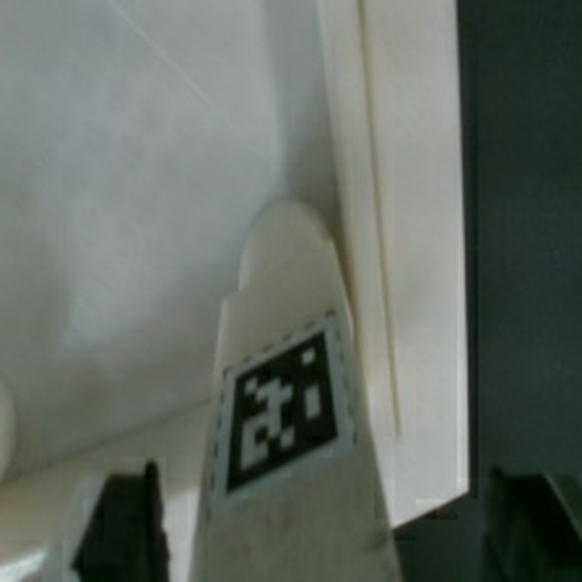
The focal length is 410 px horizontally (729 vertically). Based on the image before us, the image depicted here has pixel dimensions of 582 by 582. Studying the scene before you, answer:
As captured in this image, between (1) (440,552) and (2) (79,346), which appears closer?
(2) (79,346)

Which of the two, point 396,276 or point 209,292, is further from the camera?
point 209,292

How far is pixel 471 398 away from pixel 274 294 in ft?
0.300

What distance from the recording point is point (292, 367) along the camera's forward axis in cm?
8.8

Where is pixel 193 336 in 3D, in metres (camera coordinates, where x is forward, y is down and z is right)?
(0.139, 0.010, -0.034)

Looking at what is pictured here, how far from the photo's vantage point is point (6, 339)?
0.444 feet

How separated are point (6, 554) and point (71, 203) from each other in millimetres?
66

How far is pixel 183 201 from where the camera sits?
0.127m

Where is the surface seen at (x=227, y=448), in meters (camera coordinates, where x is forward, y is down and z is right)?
(0.081, 0.018, -0.013)

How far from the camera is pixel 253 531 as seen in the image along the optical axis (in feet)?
0.228

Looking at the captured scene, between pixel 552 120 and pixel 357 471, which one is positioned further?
pixel 552 120

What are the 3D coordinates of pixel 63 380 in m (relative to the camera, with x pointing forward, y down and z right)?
(0.141, 0.018, -0.079)

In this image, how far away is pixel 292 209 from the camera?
0.124 metres

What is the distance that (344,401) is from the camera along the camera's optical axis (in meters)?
0.080

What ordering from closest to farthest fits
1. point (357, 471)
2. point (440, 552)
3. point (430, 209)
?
point (357, 471) < point (430, 209) < point (440, 552)

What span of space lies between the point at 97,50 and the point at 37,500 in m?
0.089

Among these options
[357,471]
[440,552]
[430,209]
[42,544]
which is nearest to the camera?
[357,471]

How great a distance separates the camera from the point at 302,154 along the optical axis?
126mm

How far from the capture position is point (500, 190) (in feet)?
0.446

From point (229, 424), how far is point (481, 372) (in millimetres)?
108

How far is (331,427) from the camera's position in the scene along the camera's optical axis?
0.253ft

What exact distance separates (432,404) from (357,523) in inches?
2.55
